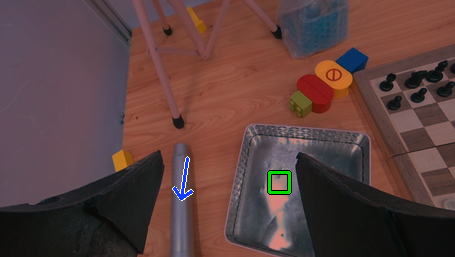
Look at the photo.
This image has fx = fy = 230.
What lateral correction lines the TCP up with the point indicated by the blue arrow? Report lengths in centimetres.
7.5 left
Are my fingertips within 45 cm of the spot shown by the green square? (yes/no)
yes
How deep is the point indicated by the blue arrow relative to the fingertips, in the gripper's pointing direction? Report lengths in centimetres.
6.2
